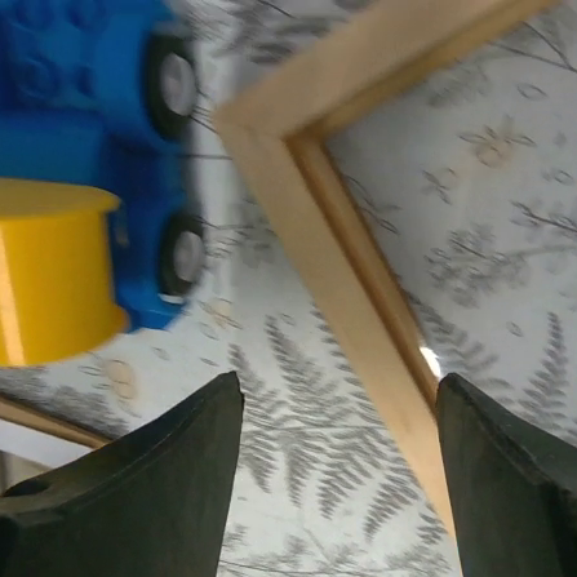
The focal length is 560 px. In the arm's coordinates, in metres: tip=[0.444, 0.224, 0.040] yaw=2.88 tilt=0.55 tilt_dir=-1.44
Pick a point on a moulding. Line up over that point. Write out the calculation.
Moulding: pixel (355, 284)
Spot straight below the gripper: (349, 362)
Offset right in the image ~ 0.002 m
Offset up in the image ~ 0.024 m
Image right, in the arm's axes = (cos(yaw), sin(yaw)) = (cos(2.88), sin(2.88)) = (-0.966, 0.259)
Image up, in the arm's axes = (-sin(yaw), cos(yaw)) = (-0.259, -0.966)
Move = offset right * image right + offset up * image up = 0.002 * (-0.966, 0.259) + 0.024 * (-0.259, -0.966) = (-0.008, -0.023) m
Goal = tip + move = (0.444, 0.224) + (-0.008, -0.023) = (0.436, 0.201) m
Length of the move = sqrt((-0.008)**2 + (-0.023)**2) = 0.024 m
Lined up already (within 0.02 m)? 0.024 >= 0.02, so no
